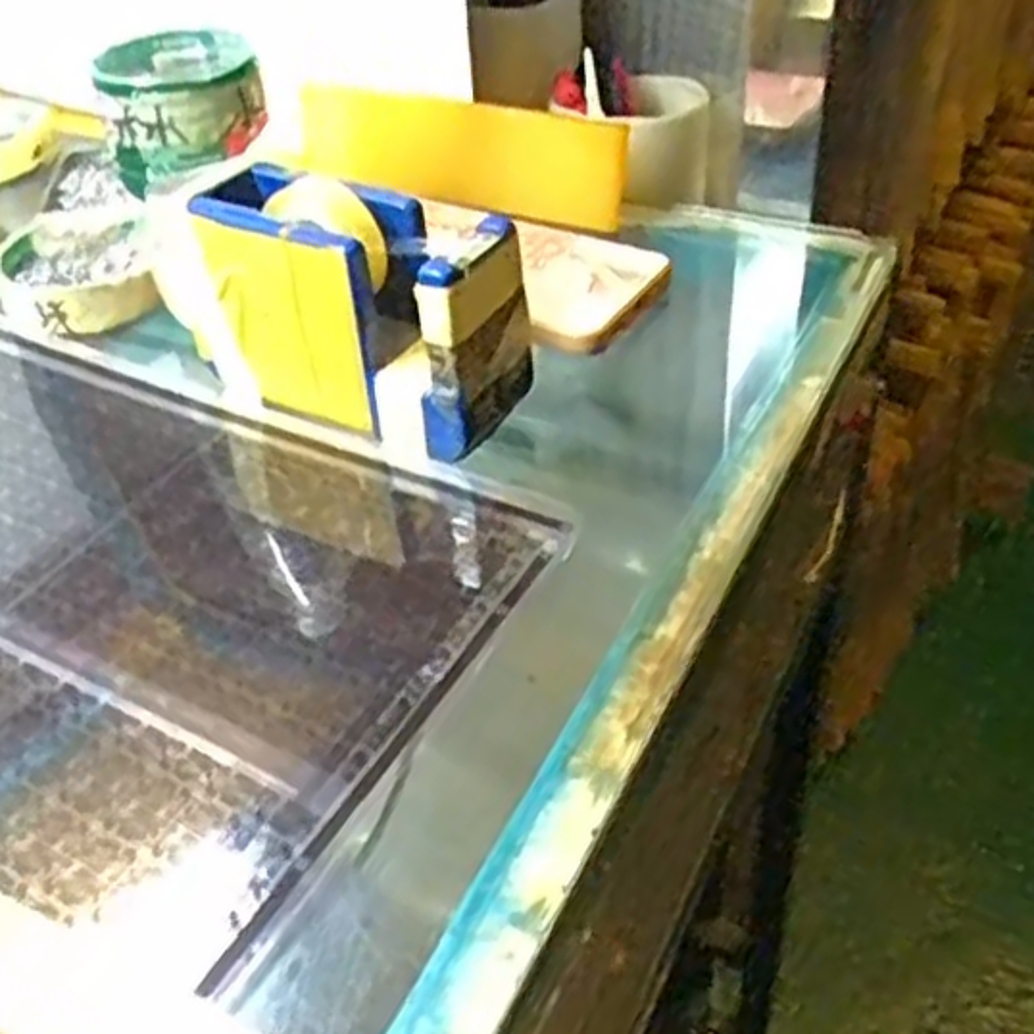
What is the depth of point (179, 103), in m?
0.439
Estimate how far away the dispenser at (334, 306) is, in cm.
41.8
